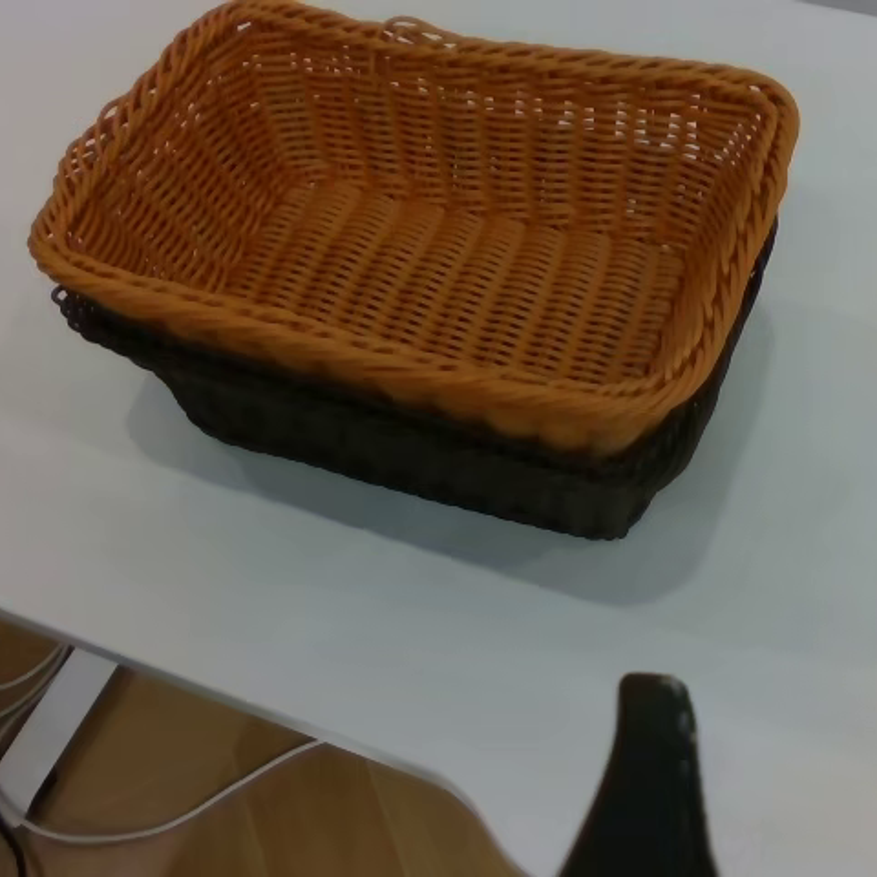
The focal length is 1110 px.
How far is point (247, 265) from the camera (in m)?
0.573
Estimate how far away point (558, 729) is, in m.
0.481
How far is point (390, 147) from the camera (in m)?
0.580
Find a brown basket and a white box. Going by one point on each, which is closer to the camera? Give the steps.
Brown basket: pixel (432, 258), depth ~ 56.8 cm
White box: pixel (37, 729), depth ~ 133.5 cm
Comparison: 56.8 < 133.5
Answer: brown basket
